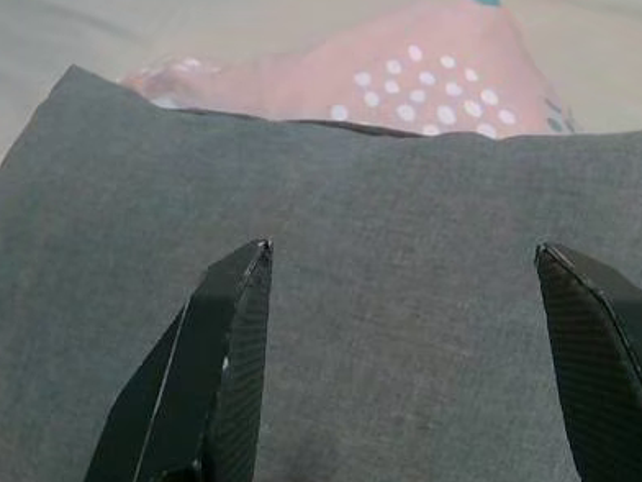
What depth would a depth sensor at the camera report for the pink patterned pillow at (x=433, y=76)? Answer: 47.8 cm
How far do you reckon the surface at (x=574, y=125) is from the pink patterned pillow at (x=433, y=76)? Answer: 12.0 cm
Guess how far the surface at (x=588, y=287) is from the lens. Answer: 9.2 cm
